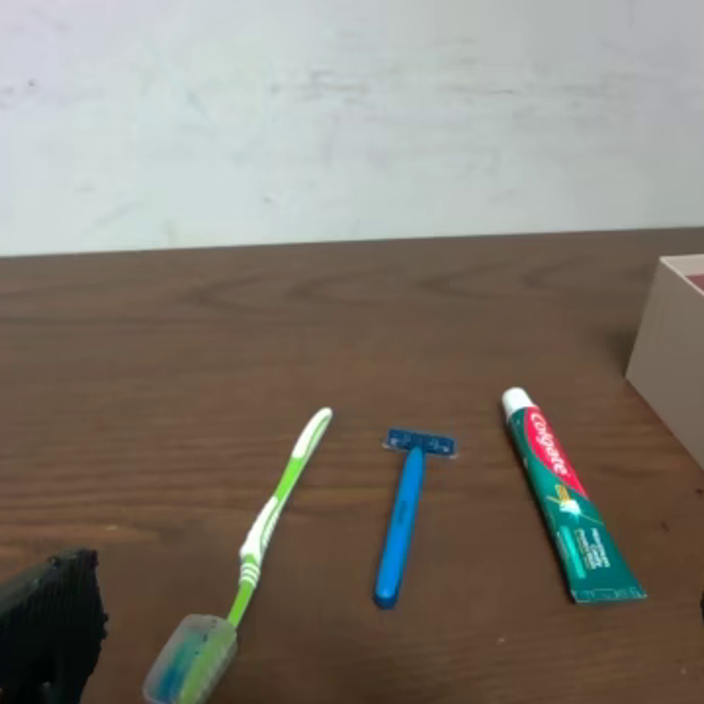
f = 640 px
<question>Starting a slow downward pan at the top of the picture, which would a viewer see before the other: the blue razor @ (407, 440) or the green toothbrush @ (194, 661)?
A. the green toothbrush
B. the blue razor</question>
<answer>B. the blue razor</answer>
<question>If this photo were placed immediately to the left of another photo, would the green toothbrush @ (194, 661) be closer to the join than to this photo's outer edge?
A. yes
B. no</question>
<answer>B. no</answer>
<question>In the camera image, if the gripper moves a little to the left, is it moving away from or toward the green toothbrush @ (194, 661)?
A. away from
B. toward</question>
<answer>B. toward</answer>
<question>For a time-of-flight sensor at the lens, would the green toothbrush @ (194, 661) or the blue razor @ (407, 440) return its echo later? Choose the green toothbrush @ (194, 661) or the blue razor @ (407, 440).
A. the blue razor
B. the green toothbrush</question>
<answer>A. the blue razor</answer>
